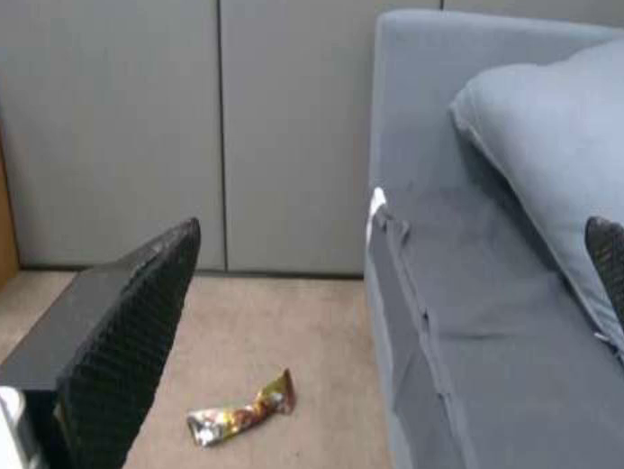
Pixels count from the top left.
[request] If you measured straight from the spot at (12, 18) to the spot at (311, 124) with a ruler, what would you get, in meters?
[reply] 0.793
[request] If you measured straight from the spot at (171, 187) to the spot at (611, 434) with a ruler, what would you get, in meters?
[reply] 1.219
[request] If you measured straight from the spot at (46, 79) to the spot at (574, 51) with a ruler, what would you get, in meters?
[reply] 1.384
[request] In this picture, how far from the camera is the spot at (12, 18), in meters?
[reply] 1.194
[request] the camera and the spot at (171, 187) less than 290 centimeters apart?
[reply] Yes.
